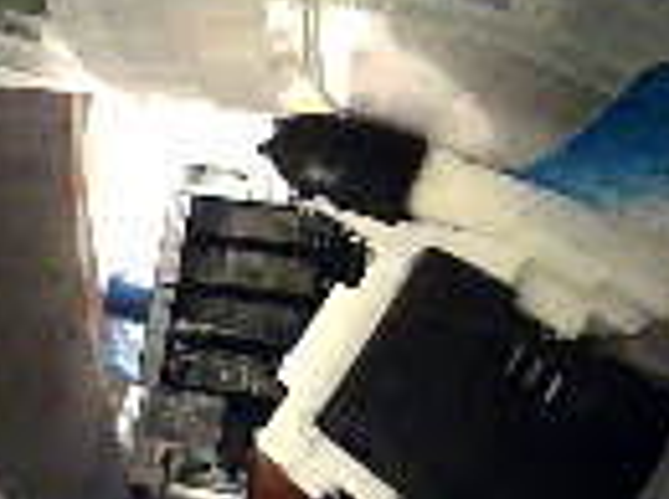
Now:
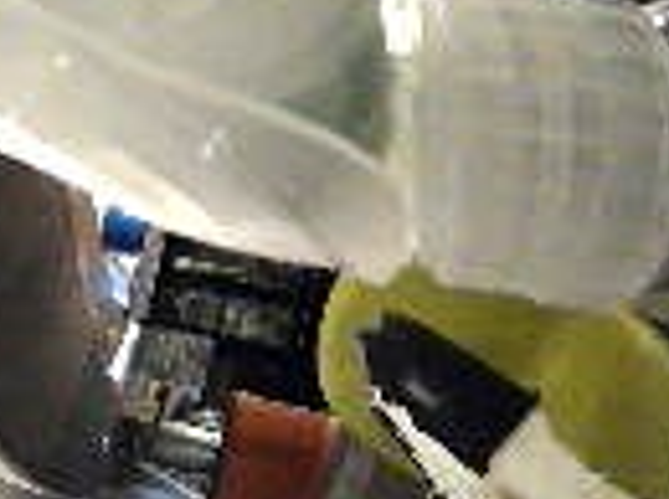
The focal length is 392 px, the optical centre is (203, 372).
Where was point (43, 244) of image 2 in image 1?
[53, 316]
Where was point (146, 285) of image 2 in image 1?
[157, 357]
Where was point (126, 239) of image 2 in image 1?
[127, 306]
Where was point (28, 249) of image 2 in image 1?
[42, 319]
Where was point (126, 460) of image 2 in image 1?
out of view
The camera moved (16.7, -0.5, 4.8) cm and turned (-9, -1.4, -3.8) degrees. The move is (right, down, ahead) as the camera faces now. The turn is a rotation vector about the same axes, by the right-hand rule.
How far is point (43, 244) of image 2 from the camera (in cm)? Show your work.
Same point in image 1: (53, 316)
Lens distortion: too large to triangulate
Estimated depth ≈ 245.3 cm
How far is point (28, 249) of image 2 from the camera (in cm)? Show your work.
Same point in image 1: (42, 319)
Lens distortion: too large to triangulate
Estimated depth ≈ 230.3 cm
